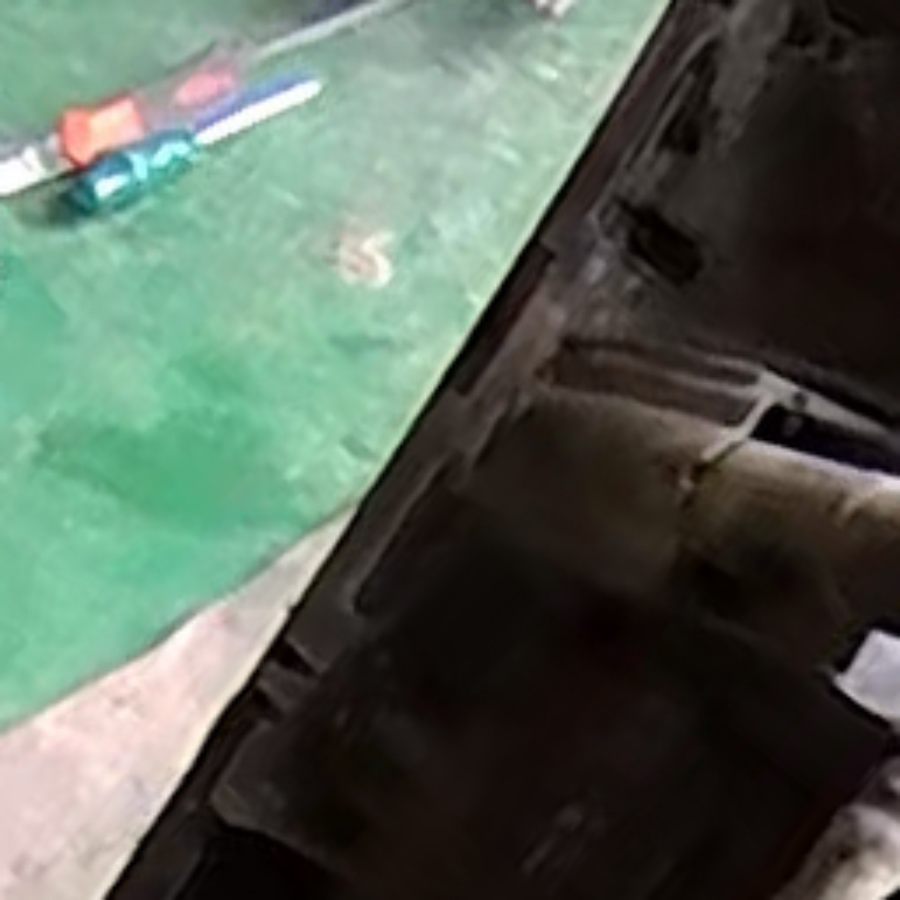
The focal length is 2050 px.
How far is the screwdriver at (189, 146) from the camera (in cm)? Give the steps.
Opposite edges: (64, 208), (319, 80)
Physical size across the view ≈ 15.3 cm
Size in pixels = sqrt((319 - 64)^2 + (208 - 80)^2) = 285 px
Depth = focal length * physical size / size in pixels = 2050 * 15.3 / 285 = 110.1 cm
